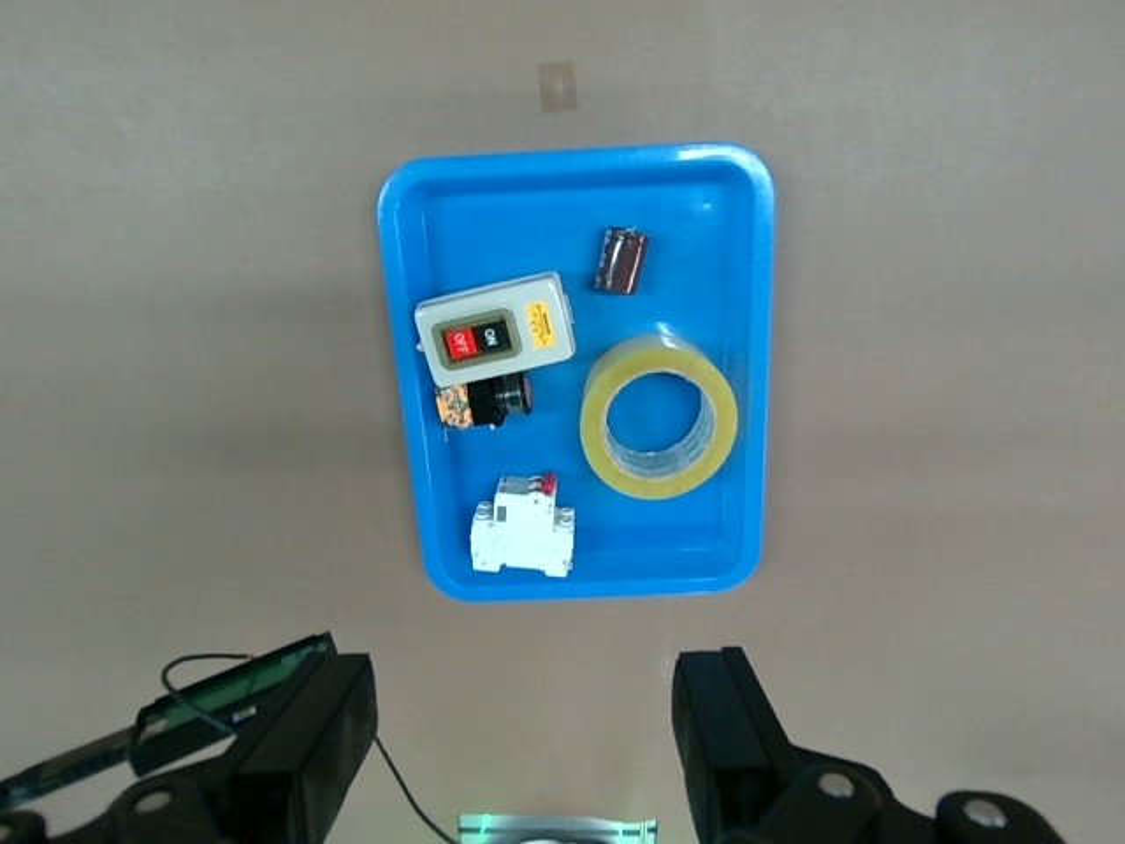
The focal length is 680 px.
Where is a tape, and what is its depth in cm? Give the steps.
Location: (670, 473)
Endpoints: (659, 334), (659, 498)
Apparent span = 498 - 334 = 164 px
Actual span ≈ 11.7 cm
Depth = focal length · actual span / apparent span = 680 · 11.7 / 164 = 48.5 cm
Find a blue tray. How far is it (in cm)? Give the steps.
Location: (470, 220)
Endpoints: (573, 151), (591, 595)
Apparent span = √((591 - 573)² + (595 - 151)²) = 444 px
Actual span ≈ 32.6 cm
Depth = focal length · actual span / apparent span = 680 · 32.6 / 444 = 49.9 cm
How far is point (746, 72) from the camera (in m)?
0.444
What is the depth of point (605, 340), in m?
0.502
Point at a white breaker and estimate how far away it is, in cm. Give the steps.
Location: (521, 531)
Endpoints: (473, 519), (573, 526)
Apparent span = √((573 - 473)² + (526 - 519)²) = 100 px
Actual span ≈ 7.6 cm
Depth = focal length · actual span / apparent span = 680 · 7.6 / 100 = 51.7 cm
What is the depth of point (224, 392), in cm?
51.8
